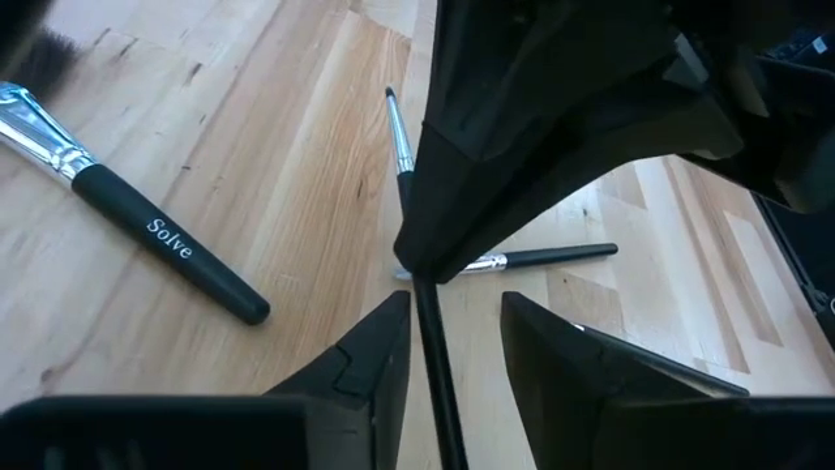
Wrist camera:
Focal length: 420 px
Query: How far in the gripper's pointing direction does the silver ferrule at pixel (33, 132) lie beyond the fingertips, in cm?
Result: 4.0 cm.
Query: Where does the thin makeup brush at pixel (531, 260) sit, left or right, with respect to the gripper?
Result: Right.
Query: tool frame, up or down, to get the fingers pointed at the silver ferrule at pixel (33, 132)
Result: Up.
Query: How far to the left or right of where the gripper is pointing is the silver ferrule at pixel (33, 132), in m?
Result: Left 0.134 m.
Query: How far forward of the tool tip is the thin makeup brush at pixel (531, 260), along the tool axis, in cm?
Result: 9.1 cm.
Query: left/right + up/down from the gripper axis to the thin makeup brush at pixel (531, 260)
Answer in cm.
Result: Right 4.3 cm / down 2.3 cm.
